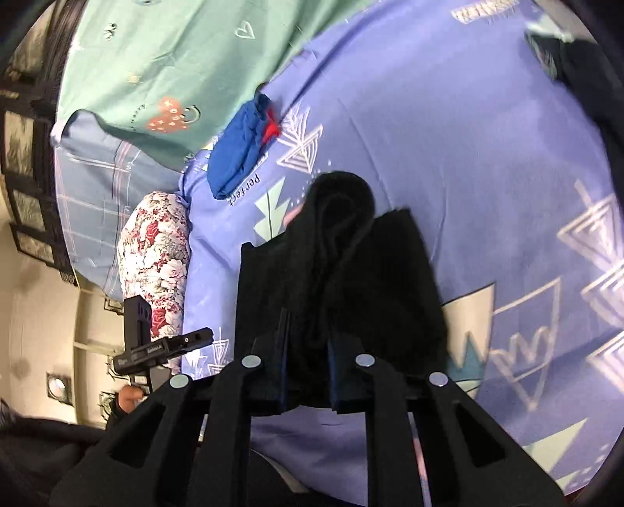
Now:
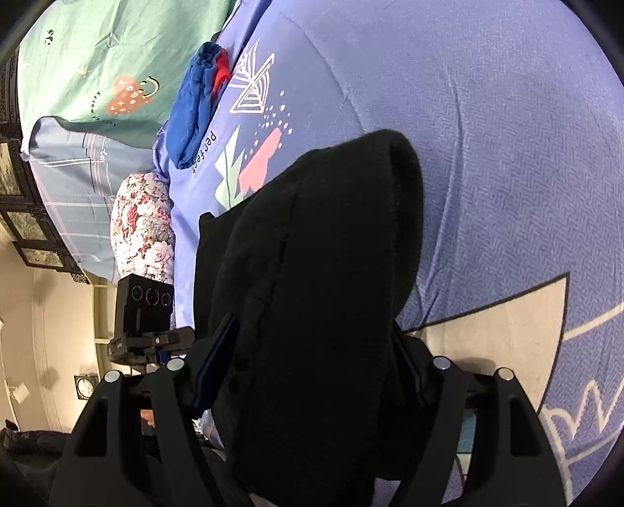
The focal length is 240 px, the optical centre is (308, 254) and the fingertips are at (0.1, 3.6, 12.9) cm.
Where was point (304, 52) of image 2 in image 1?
[348, 133]
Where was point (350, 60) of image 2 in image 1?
[384, 153]
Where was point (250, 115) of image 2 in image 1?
[297, 172]
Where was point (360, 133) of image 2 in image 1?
[388, 208]
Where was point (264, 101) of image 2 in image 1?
[312, 164]
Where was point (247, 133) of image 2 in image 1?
[294, 185]
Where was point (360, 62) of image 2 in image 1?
[391, 157]
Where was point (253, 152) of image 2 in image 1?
[299, 202]
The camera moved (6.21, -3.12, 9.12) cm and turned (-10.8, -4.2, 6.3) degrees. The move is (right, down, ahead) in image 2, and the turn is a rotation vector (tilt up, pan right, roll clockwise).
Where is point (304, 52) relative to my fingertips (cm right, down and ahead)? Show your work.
Match in image 1: (348, 133)
Lens distortion: too large to triangulate
Depth by eye ≈ 17.7 cm
Right of the camera ≈ -0.5 cm
Down from the camera ≈ -20.3 cm
Offset = (right, down, depth) − fingertips = (-0.5, -20.3, 17.7) − (0.1, 3.6, 12.9) = (-0.6, -23.9, 4.8) cm
Would closing now pinch that exact spot? no
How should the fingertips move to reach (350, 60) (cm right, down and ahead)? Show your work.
Match in image 1: (384, 153)
Lens distortion: significant, but it mostly cancels in the depth
Corrected for the turn = (384, 153) rotated by (10.8, 4.2, -6.3) degrees = (398, 80)
Shift in x = 398 − 350 = 48 px
Pixels from centre = 398 − 308 = 90 px
Depth = (focal length × move right − pixels from centre × move ahead) ÷ shift = (240 × 6.21 − 90 × 9.12) ÷ 48 = (1490.4 − 820.8) ÷ 48 = 669.6 ÷ 48 = 14.0 cm
Right of the camera ≈ 3.2 cm
Down from the camera ≈ -15.2 cm
Offset = (right, down, depth) − fingertips = (3.2, -15.2, 14.0) − (0.1, 3.6, 12.9) = (3.1, -18.8, 1.1) cm
Would closing now pinch that exact spot? no
